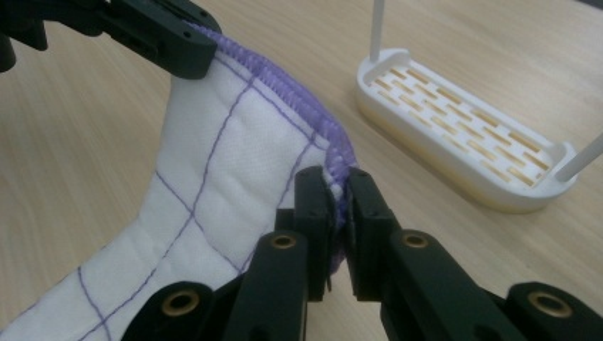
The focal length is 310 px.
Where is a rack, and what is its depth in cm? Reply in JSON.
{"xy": [461, 135], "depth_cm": 22.7}
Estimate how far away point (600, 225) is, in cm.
19.6
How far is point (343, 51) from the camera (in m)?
0.305
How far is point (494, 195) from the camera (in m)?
0.197
